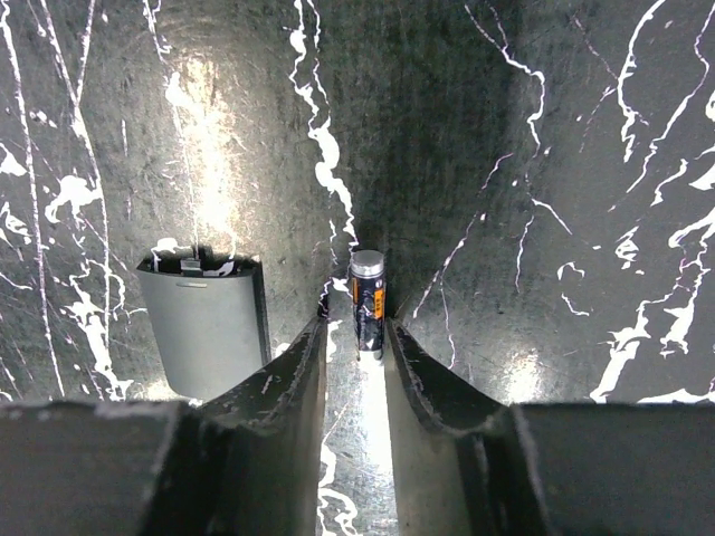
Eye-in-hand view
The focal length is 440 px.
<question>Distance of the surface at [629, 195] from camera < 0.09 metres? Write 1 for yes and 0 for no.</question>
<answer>0</answer>
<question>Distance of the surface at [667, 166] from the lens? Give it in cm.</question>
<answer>Maybe 11.8 centimetres.</answer>
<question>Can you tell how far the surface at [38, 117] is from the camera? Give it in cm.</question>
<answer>I'd say 11.9 centimetres.</answer>
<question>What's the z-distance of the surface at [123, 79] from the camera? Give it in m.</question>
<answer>The surface at [123, 79] sits about 0.113 metres away.</answer>
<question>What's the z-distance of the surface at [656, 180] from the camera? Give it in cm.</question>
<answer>About 12.0 centimetres.</answer>
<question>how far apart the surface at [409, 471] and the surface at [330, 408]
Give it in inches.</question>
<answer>Roughly 3.8 inches in a straight line.</answer>
